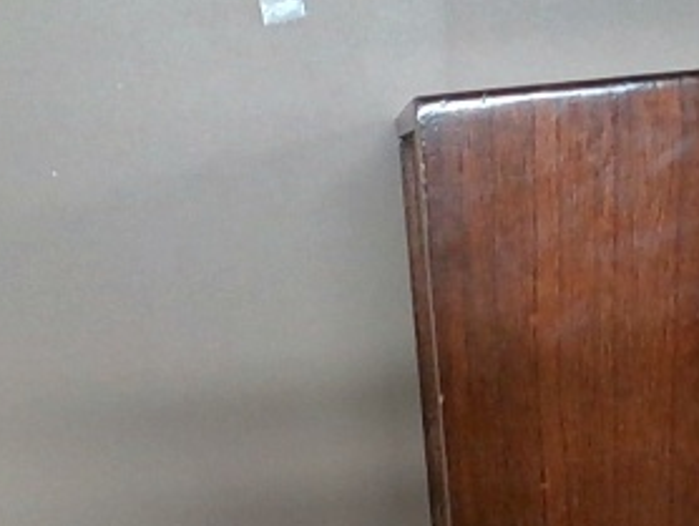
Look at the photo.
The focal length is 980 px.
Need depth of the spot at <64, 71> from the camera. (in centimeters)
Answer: roughly 56.3 centimeters
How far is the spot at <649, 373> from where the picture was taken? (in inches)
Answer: roughly 14.6 inches
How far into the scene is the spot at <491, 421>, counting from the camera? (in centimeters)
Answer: roughly 37.2 centimeters
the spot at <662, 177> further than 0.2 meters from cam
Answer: yes
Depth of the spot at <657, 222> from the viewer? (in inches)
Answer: roughly 14.3 inches
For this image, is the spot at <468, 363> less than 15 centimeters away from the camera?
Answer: no
